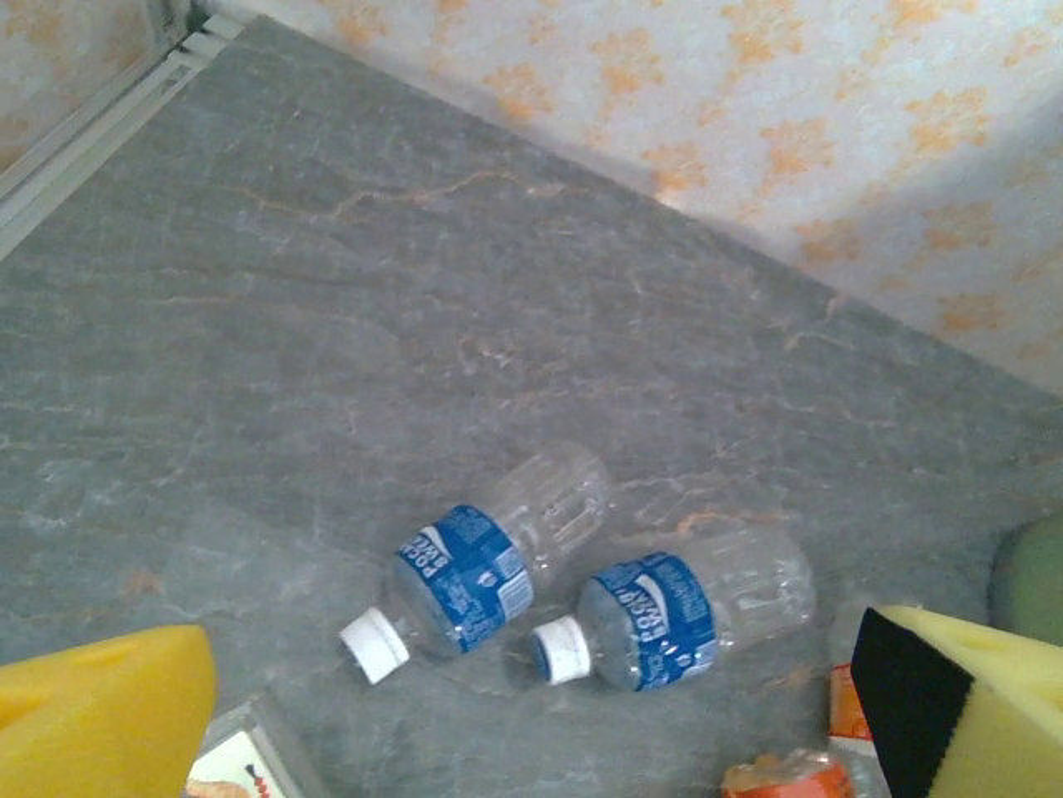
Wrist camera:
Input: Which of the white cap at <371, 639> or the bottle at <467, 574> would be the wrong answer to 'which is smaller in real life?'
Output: the bottle
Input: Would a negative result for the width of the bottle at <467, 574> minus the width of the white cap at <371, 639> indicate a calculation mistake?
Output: yes
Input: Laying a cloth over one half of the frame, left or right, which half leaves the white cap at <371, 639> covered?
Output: left
